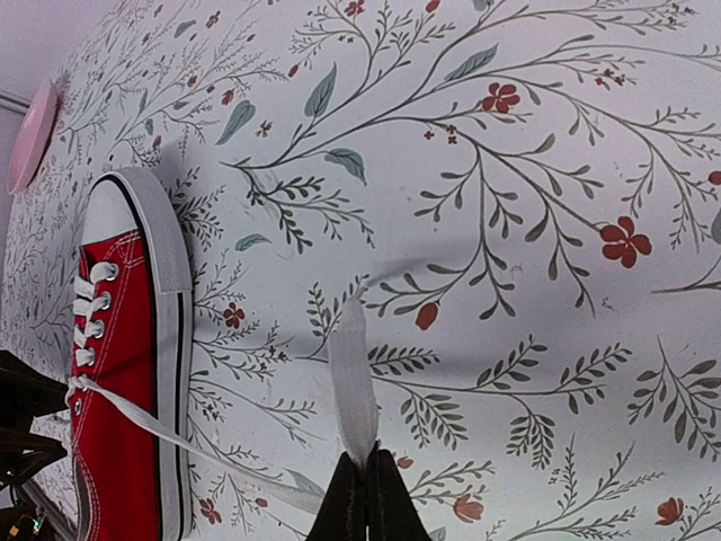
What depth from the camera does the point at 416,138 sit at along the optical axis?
15.6 centimetres

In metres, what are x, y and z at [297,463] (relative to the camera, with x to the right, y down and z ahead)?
(-0.030, 0.091, 0.162)

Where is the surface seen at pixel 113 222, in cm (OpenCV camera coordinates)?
(-14.1, -2.6, 18.6)

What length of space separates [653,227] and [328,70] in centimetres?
16.8

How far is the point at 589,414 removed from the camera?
0.368 feet

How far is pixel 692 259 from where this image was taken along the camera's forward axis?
0.101 m

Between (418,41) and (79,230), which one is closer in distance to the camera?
(418,41)

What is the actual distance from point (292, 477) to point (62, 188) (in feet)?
1.364

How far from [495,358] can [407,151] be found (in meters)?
0.091

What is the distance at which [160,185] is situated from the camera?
0.672 feet

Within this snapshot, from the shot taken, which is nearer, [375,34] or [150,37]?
[375,34]

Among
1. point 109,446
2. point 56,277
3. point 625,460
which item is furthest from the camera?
point 56,277

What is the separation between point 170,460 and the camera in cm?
18.0

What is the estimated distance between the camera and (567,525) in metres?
0.107

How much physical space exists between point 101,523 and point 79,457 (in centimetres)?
4.0

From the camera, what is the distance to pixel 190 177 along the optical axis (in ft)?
0.730

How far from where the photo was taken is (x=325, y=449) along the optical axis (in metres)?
0.157

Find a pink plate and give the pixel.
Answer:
(28, 135)
